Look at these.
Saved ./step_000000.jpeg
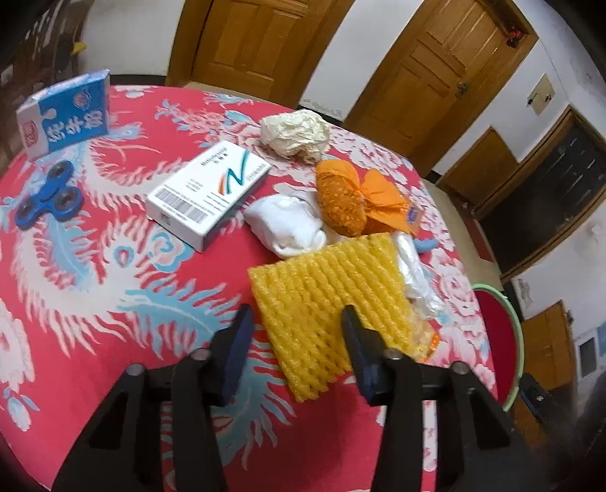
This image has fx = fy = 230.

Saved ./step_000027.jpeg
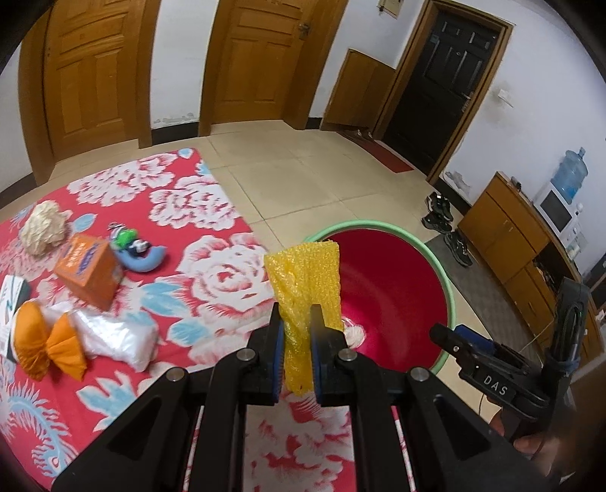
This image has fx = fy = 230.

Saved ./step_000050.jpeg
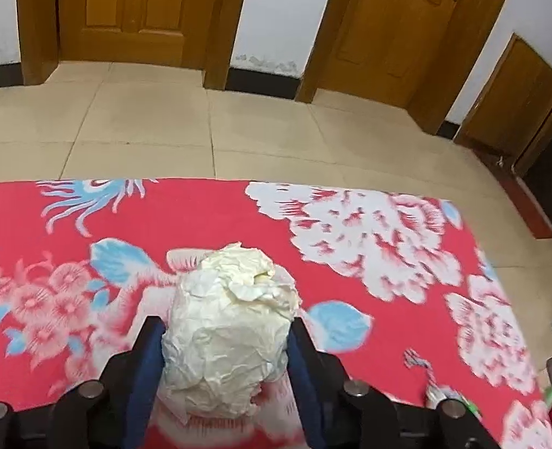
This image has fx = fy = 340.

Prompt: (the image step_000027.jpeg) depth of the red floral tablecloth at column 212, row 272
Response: 199 millimetres

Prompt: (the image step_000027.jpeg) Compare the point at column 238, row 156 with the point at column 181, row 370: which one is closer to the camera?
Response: The point at column 181, row 370

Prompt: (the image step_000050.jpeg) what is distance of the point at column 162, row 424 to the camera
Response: 122 millimetres

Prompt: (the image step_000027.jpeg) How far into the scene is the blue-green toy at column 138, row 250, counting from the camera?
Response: 178 millimetres

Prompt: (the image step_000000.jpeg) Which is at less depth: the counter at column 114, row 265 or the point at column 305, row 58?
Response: The counter at column 114, row 265

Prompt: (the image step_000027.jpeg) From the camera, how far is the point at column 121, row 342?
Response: 109 millimetres

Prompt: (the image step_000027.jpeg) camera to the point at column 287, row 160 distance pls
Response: 1475 millimetres

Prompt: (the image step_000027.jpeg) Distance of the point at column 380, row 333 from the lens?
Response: 450 millimetres

